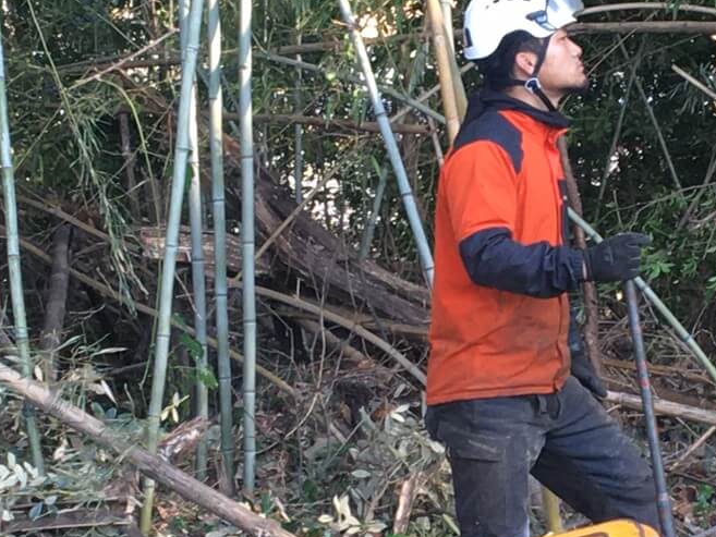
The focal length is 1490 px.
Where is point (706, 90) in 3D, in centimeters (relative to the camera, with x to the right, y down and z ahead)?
(115, -59, 485)

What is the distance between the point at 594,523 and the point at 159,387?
1373mm

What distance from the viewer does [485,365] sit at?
340 cm

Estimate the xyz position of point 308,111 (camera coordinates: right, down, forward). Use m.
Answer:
(-0.17, -0.55, 5.23)

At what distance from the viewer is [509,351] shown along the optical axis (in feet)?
11.2

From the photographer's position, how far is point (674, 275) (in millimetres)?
5714

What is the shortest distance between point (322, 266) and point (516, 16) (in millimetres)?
2006

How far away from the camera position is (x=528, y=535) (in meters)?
3.49

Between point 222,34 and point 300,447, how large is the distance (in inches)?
55.2

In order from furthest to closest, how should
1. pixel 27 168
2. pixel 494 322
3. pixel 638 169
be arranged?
pixel 638 169, pixel 27 168, pixel 494 322

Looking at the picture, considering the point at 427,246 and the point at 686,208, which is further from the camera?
the point at 686,208

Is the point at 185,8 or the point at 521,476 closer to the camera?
the point at 521,476

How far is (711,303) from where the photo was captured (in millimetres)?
5874

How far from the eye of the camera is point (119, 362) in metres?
5.85

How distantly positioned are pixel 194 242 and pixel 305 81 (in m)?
0.82

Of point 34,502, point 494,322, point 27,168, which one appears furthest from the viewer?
point 27,168

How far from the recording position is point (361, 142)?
5139 millimetres

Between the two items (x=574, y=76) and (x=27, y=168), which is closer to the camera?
(x=574, y=76)

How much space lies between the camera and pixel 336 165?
544 cm

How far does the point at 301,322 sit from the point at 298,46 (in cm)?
104

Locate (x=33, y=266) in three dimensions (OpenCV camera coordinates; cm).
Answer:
(-121, -1, 569)

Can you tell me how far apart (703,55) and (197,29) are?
238cm

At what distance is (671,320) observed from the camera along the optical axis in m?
4.70
